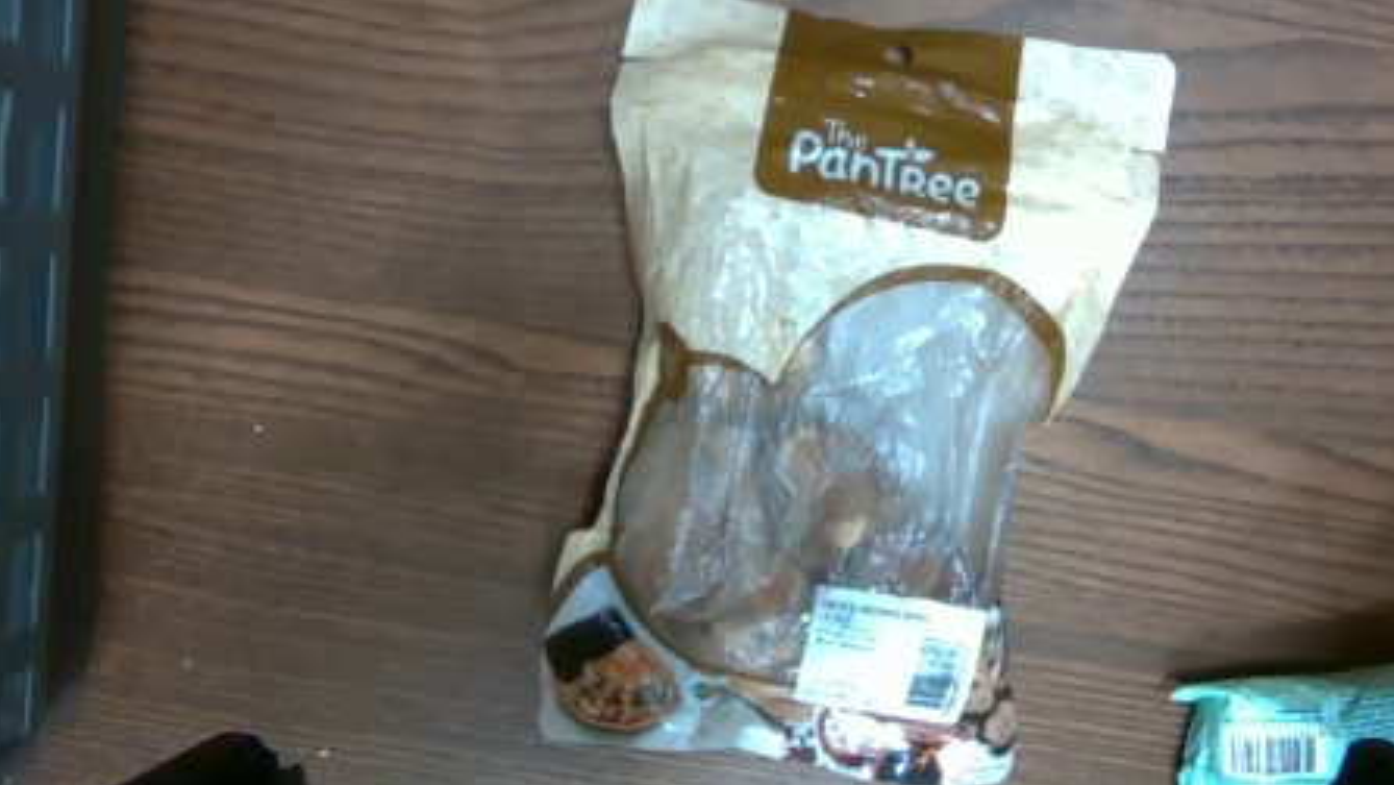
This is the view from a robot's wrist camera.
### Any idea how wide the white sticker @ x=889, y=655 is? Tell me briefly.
The white sticker @ x=889, y=655: about 0.048 m.

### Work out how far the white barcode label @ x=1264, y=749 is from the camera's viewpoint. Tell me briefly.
0.309 m, roughly.

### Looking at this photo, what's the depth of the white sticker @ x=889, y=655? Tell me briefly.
0.289 m.

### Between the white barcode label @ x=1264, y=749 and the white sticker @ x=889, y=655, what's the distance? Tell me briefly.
roughly 0.123 m

